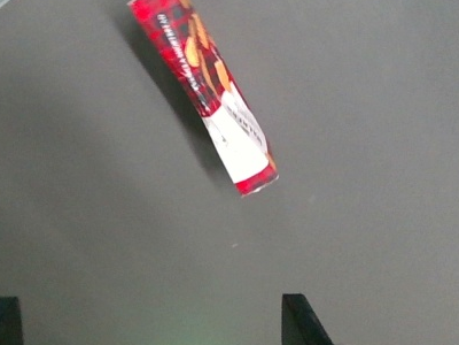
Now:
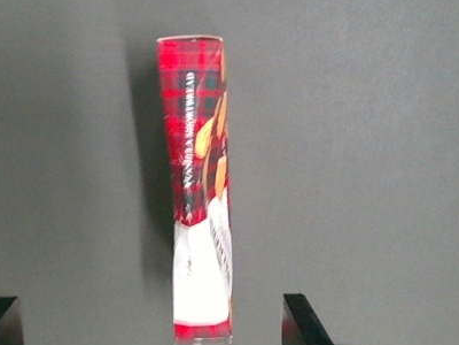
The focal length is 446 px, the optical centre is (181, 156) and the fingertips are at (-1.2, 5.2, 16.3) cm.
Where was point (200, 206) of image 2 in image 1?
[212, 99]
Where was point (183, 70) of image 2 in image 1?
[154, 15]
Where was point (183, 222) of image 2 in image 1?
[205, 115]
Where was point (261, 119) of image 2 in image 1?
[232, 19]
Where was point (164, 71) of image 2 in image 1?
[143, 22]
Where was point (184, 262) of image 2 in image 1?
[220, 141]
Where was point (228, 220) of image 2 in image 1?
[245, 103]
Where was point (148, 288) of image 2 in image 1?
[214, 178]
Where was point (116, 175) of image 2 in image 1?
[151, 111]
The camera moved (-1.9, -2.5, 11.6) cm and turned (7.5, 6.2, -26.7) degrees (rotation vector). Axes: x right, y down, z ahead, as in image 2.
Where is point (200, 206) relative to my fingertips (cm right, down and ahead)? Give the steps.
Match in image 1: (212, 99)
Lens distortion: small
Without the rotation = (212, 99) rotated by (-7.5, -6.2, 26.7) degrees = (174, 165)
Shift in y = 165 - 206 = -41 px
Pixels from centre = 165 - 156 = 9 px
Depth = (focal length * move down - pixels from centre * move ahead) / shift = (446 * (-2.5) - 9 * 11.6) / (-41) = (-1115 - 104.4) / (-41) = -1219.4 / (-41) = 29.7 cm
Right of the camera = (x - centre x) * depth / focal length = (200 - 181) * 29.7 / 446 = 1.3 cm
Down from the camera = (y - centre y) * depth / focal length = (206 - 156) * 29.7 / 446 = 3.3 cm
Offset = (right, down, depth) - fingertips = (1.3, 3.3, 29.7) - (-1.2, 5.2, 16.3) = (2.5, -1.9, 13.4) cm
Would the fingertips close on that exact spot? no
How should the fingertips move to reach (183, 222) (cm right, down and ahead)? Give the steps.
Match in image 1: (205, 115)
Lens distortion: small
Without the rotation = (205, 115) rotated by (-7.5, -6.2, 26.7) degrees = (161, 176)
Shift in y = 176 - 222 = -46 px
Pixels from centre = 176 - 156 = 20 px
Depth = (focal length * move down - pixels from centre * move ahead) / shift = (446 * (-2.5) - 20 * 11.6) / (-46) = (-1115 - 232) / (-46) = -1347 / (-46) = 29.3 cm
Right of the camera = (x - centre x) * depth / focal length = (183 - 181) * 29.3 / 446 = 0.1 cm
Down from the camera = (y - centre y) * depth / focal length = (222 - 156) * 29.3 / 446 = 4.3 cm
Offset = (right, down, depth) - fingertips = (0.1, 4.3, 29.3) - (-1.2, 5.2, 16.3) = (1.3, -0.9, 13.0) cm
Would the fingertips close on that exact spot? no
